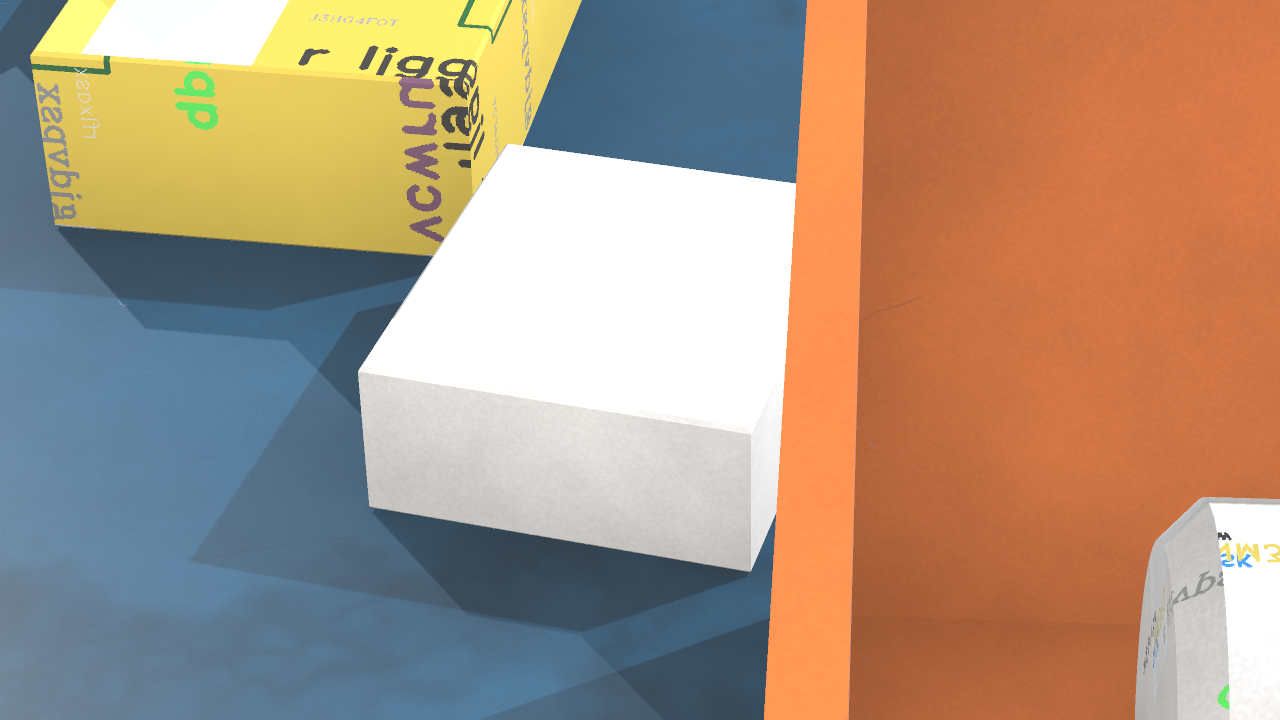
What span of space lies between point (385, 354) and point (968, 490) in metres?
0.106

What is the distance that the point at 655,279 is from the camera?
22.06 inches

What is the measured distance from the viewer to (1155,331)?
488mm

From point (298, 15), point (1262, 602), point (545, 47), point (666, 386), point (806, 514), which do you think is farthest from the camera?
point (545, 47)

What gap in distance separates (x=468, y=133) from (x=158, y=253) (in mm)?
71

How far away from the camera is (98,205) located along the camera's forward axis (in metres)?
0.632

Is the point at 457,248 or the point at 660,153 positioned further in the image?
the point at 660,153

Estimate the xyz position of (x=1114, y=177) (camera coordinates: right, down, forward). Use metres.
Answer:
(0.072, -0.028, 0.473)

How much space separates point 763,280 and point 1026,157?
0.096 meters

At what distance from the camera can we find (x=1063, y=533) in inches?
20.15

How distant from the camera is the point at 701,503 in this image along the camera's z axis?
1.750ft

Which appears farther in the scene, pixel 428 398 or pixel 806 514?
pixel 428 398

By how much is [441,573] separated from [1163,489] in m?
0.126

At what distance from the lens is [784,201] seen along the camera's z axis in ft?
1.908

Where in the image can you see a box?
(593,360)

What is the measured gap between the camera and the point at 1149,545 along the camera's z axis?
0.512 m

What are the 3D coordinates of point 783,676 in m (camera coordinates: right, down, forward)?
(0.012, 0.026, 0.256)

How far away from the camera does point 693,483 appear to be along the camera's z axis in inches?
20.92
